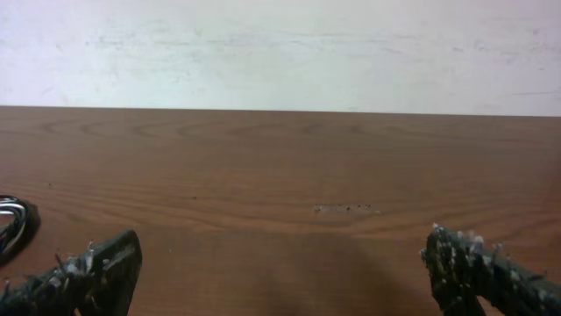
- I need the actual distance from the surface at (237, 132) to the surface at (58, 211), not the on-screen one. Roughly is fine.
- Approximately 11 in.
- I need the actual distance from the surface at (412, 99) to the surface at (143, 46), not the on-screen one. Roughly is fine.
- Approximately 21 in.
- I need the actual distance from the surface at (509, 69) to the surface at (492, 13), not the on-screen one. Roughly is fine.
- Approximately 4 in.
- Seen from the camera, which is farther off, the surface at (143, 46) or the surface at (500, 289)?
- The surface at (143, 46).
